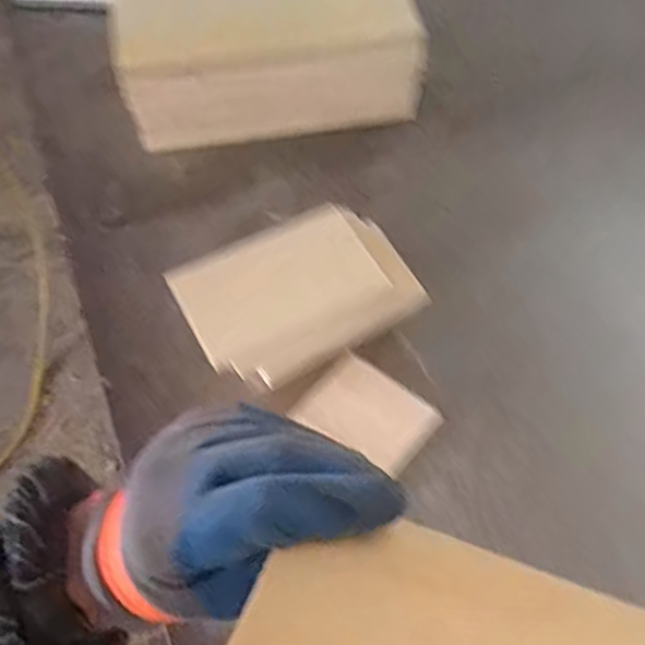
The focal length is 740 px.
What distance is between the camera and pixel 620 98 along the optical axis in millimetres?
953

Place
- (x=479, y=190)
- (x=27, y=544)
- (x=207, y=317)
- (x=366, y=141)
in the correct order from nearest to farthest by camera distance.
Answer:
(x=27, y=544) → (x=207, y=317) → (x=479, y=190) → (x=366, y=141)

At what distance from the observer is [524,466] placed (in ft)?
2.37

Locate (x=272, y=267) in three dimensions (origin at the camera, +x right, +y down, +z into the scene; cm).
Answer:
(-4.8, -5.2, 72.1)

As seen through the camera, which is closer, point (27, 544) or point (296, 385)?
point (27, 544)

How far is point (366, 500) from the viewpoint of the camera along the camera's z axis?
11.39 inches

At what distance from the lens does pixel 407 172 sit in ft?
3.29

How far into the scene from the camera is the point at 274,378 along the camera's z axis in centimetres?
77.3

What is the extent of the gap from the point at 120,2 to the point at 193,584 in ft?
2.73

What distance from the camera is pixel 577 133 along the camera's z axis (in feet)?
3.11

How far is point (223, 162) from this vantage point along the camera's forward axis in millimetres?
972

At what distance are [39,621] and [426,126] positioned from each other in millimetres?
829

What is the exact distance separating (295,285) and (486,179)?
33.8cm

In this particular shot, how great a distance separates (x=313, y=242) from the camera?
2.378ft

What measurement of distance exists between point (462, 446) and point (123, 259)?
46.4 centimetres

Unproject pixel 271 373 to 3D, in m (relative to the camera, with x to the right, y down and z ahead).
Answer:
(-0.053, 0.053, 0.765)

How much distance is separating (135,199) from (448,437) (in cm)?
51.5

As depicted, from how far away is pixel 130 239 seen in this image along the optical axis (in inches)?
36.11

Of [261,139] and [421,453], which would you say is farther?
[261,139]

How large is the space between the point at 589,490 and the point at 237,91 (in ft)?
2.03

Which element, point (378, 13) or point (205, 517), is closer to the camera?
point (205, 517)

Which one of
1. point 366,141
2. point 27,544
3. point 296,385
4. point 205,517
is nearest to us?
point 205,517

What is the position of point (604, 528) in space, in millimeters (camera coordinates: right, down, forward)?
(270, 197, 680)
